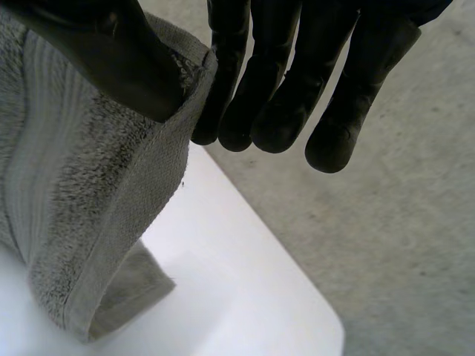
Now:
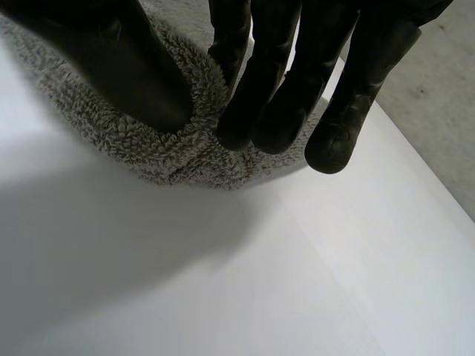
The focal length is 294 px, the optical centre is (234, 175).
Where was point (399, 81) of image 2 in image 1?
[235, 154]
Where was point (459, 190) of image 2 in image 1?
[286, 240]
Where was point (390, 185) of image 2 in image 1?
[203, 240]
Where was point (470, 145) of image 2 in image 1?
[287, 203]
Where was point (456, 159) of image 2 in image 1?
[280, 215]
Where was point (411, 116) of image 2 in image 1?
[246, 181]
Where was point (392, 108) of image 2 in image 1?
[233, 175]
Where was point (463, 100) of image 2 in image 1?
[277, 169]
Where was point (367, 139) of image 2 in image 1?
[193, 203]
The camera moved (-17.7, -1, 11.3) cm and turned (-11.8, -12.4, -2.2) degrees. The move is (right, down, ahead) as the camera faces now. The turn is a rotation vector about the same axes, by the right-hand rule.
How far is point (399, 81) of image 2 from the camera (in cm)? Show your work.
Match in image 1: (235, 154)
Lens distortion: small
Without the rotation = (235, 154) rotated by (11.8, 12.4, 2.2) degrees = (303, 91)
Parallax in x = 303 - 399 = -96 px
Pixels from centre = 303 - 234 = 69 px
Depth = (focal length * move right - pixels from centre * move ahead) / parallax = (294 * (-17.7) - 69 * 11.3) / (-96) = (-5203.8 - 779.7) / (-96) = -5983.5 / (-96) = 62.3 cm
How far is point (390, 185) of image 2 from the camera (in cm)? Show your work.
Match in image 1: (203, 240)
Lens distortion: small
Without the rotation = (203, 240) rotated by (11.8, 12.4, 2.2) degrees = (266, 178)
Parallax in x = 266 - 390 = -124 px
Pixels from centre = 266 - 234 = 32 px
Depth = (focal length * move right - pixels from centre * move ahead) / parallax = (294 * (-17.7) - 32 * 11.3) / (-124) = (-5203.8 - 361.6) / (-124) = -5565.4 / (-124) = 44.9 cm
